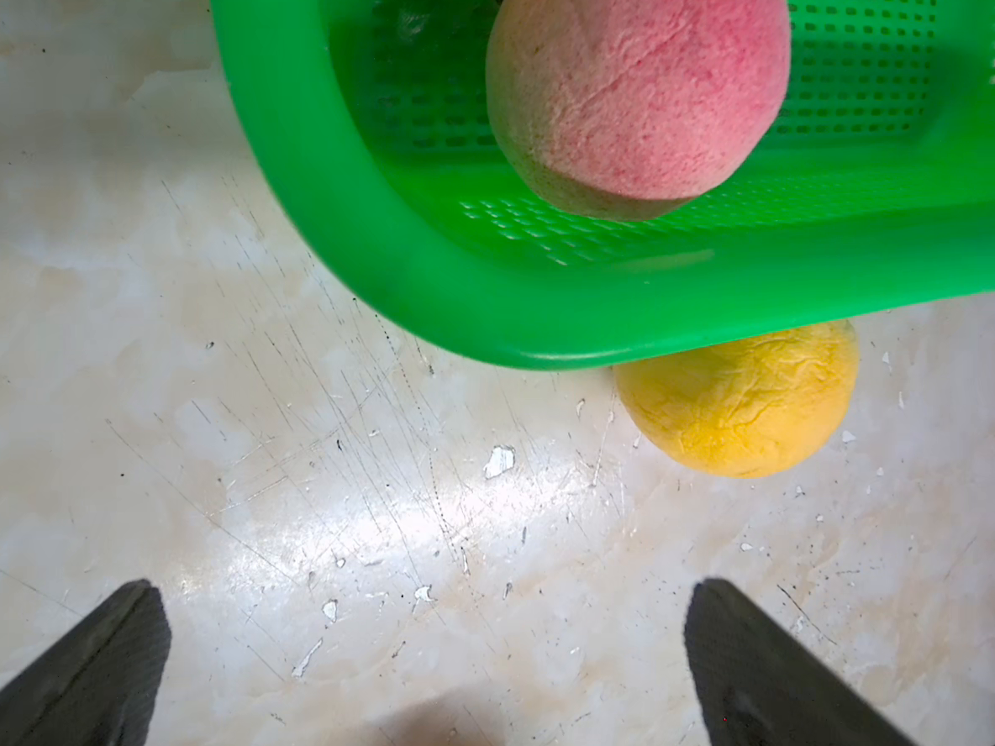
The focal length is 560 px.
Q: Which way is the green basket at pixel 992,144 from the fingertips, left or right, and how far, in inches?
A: 10.4 right
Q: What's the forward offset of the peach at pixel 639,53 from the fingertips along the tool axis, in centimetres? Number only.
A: 6.2
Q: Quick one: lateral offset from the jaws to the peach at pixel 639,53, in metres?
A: 0.046 right
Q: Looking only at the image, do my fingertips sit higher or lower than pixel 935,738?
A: higher
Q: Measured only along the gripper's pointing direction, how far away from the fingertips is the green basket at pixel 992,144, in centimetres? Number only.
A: 19.9
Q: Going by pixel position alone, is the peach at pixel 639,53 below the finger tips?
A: no
